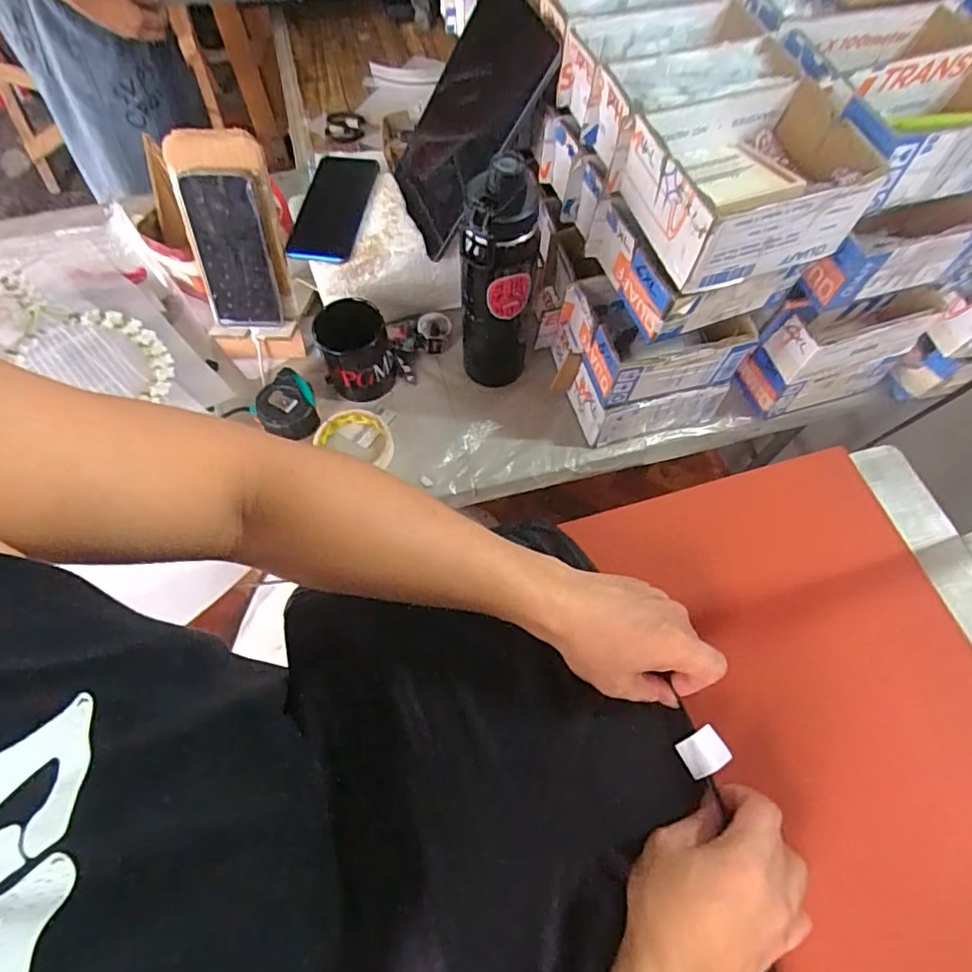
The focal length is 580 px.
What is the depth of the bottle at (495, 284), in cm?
63.2
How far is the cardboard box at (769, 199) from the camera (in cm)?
49.3
